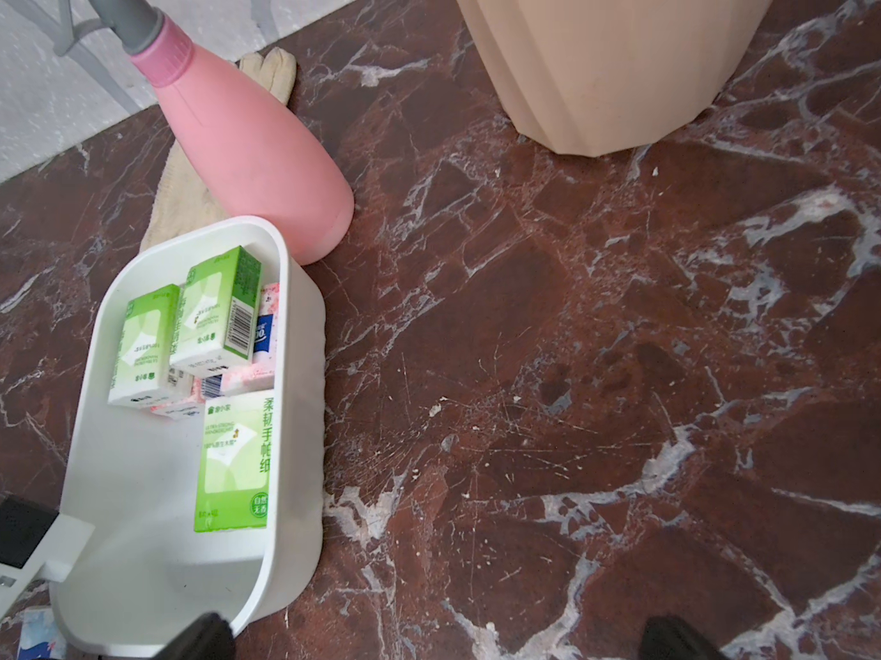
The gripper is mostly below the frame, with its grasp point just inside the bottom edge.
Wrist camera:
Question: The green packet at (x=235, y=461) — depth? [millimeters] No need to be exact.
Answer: 242 mm

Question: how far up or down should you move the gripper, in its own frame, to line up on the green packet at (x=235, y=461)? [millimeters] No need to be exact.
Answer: 56 mm down

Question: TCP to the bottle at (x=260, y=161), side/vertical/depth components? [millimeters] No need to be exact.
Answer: 114 mm left / 85 mm up / 241 mm forward

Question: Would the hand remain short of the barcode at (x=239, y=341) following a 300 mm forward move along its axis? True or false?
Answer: false

